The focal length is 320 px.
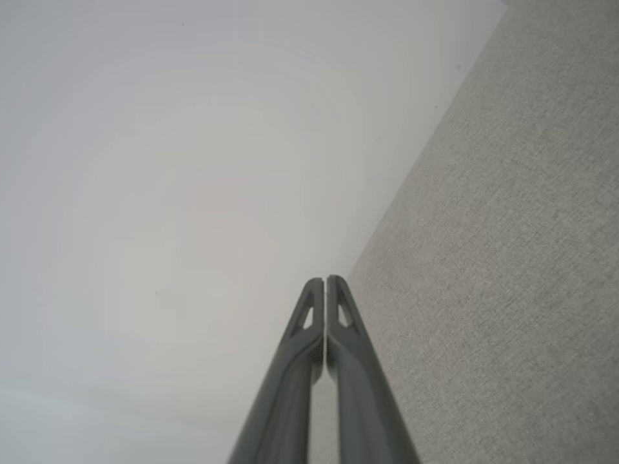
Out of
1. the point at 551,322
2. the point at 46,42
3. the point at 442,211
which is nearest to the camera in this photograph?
the point at 551,322

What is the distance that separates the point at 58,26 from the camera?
426 millimetres

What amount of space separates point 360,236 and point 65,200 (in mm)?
547

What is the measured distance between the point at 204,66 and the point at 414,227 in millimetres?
383

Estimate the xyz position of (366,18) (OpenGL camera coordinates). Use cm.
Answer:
(8.7, 32.6, -48.1)

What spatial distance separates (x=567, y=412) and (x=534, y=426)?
0.78 inches

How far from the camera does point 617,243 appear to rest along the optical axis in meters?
0.14

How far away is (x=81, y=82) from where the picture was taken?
0.47 meters

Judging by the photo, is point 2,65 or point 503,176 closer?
point 503,176

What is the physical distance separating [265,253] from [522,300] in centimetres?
51.1

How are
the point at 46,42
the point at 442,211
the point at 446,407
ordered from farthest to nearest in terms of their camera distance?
the point at 46,42 → the point at 442,211 → the point at 446,407

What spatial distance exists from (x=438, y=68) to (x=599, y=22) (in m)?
0.35

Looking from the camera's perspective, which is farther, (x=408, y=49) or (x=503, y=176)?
(x=408, y=49)

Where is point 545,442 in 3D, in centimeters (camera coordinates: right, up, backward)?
(11.5, -10.2, -14.8)

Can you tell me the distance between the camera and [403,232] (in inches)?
13.65

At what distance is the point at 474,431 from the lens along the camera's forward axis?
18.4 centimetres

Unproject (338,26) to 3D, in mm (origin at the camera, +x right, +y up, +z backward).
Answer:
(44, 315, -485)

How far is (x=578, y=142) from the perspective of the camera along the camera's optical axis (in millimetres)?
179

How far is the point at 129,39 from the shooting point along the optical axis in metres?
0.44

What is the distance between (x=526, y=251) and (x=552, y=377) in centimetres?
7.1

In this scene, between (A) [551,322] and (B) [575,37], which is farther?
(B) [575,37]

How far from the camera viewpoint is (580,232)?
16.0 cm

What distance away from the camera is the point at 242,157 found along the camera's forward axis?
54.4cm
